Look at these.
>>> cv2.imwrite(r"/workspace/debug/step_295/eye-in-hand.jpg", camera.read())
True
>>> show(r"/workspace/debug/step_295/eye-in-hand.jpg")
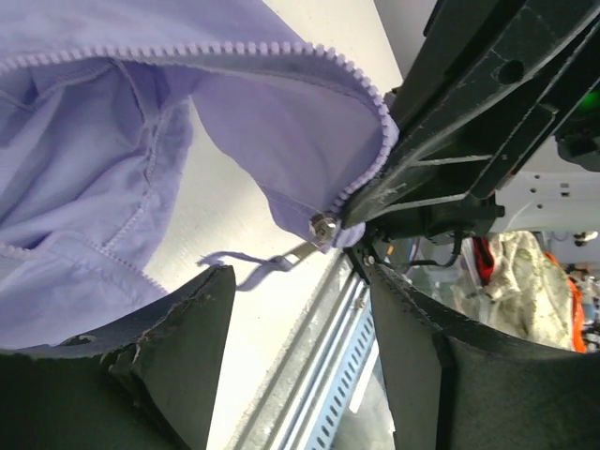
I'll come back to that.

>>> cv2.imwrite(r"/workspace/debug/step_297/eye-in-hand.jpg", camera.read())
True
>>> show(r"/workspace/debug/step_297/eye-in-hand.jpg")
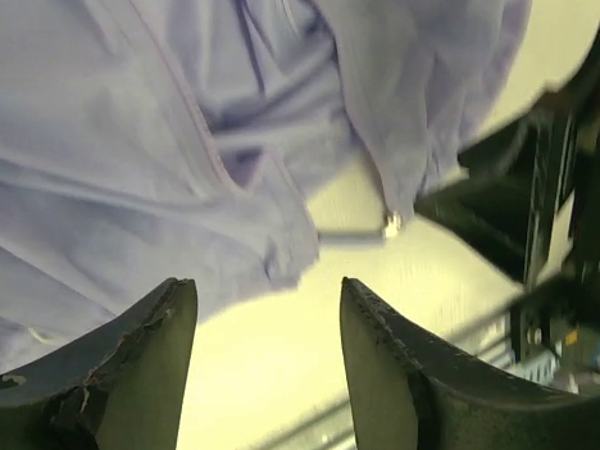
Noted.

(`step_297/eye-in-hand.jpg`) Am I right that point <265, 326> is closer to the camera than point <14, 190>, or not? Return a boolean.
false
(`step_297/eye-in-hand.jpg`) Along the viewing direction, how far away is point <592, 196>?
22.6cm
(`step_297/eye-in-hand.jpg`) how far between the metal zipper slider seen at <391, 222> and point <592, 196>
14.8cm
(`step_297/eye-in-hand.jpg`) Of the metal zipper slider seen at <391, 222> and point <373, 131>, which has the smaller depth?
point <373, 131>
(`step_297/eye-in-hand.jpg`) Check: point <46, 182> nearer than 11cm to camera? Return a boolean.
false
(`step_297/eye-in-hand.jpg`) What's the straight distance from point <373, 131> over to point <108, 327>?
24.2cm
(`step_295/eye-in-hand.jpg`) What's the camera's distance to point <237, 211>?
30.7cm
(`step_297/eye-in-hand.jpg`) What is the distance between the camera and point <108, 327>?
9.8cm
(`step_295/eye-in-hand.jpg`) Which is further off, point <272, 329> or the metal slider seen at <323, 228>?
point <272, 329>
